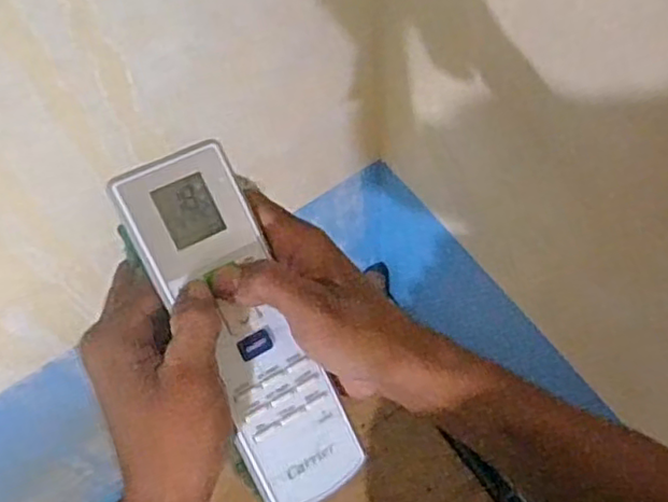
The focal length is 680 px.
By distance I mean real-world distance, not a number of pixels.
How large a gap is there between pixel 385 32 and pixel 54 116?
1.291ft

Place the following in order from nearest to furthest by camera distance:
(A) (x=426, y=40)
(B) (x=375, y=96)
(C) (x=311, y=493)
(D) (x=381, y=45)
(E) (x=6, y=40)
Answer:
(C) (x=311, y=493)
(E) (x=6, y=40)
(A) (x=426, y=40)
(D) (x=381, y=45)
(B) (x=375, y=96)

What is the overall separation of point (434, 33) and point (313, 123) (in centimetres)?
22.4

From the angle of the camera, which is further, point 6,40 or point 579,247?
point 579,247

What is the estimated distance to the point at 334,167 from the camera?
39.91 inches

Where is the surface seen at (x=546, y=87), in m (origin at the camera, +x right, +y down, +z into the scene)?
(0.209, -0.159, 0.649)

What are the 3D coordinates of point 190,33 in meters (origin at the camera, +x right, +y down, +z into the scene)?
(-0.144, -0.220, 0.699)

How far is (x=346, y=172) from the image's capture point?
1.06m

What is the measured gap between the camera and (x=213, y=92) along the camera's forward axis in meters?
0.77

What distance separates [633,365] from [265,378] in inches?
23.30

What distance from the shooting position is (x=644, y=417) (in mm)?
817

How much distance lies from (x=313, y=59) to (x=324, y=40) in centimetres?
2.7

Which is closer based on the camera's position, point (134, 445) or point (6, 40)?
point (134, 445)

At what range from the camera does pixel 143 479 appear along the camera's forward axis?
0.32 meters

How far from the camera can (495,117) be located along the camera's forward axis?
0.76 meters

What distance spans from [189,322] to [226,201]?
0.07 meters

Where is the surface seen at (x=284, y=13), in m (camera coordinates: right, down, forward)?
(-0.053, -0.259, 0.745)

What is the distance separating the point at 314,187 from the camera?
1.01 metres

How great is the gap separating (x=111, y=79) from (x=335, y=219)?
1.739 ft

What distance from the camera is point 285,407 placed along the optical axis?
34.7 cm

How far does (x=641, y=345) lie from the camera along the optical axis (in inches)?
29.46

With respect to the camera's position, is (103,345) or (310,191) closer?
(103,345)

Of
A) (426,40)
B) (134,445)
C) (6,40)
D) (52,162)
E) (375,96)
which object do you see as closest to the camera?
(134,445)
